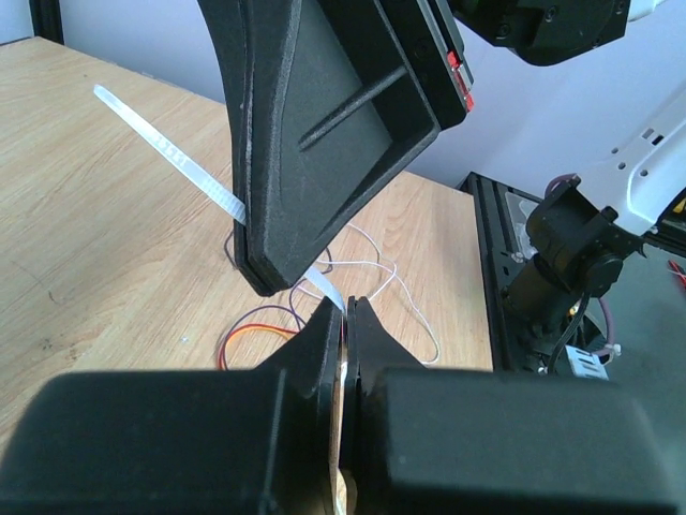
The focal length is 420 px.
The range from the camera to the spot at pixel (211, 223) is 434 mm.
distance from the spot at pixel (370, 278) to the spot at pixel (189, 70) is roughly 494 mm
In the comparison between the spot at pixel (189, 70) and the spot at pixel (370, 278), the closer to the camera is the spot at pixel (370, 278).
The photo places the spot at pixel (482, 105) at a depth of 641 mm.
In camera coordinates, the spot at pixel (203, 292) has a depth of 366 mm.
